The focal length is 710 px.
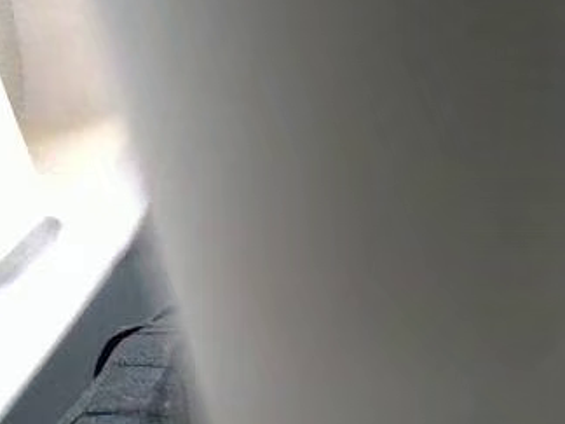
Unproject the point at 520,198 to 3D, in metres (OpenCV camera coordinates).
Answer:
(0.017, -0.001, 0.048)

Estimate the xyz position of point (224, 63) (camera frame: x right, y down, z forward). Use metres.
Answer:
(-0.004, -0.011, 0.052)

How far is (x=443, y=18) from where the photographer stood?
46 mm

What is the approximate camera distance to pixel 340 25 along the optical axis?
1.86 inches

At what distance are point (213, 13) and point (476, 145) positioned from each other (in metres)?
0.021

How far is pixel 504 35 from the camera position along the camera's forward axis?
0.147 ft

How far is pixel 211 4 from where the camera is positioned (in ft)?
0.165

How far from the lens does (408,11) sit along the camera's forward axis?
0.046m

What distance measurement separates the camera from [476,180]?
4.9 cm

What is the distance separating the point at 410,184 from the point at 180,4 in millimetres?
21

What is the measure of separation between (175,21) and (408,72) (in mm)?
17

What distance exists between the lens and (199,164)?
57mm

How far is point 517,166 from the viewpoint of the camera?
47 millimetres

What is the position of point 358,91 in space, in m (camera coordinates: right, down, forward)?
(0.005, -0.008, 0.049)

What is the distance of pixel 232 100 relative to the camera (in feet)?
0.173
